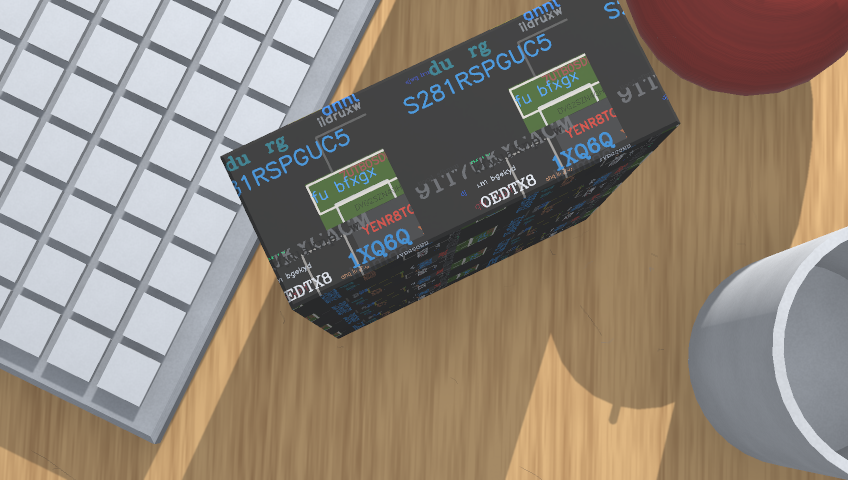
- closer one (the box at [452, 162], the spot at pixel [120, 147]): the box at [452, 162]
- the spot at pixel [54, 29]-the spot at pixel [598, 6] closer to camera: the spot at pixel [598, 6]
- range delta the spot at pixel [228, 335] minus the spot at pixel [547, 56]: 165 millimeters
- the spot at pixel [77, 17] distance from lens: 460 millimeters
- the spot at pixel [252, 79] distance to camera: 458 millimeters
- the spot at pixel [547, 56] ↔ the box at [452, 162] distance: 33 millimeters
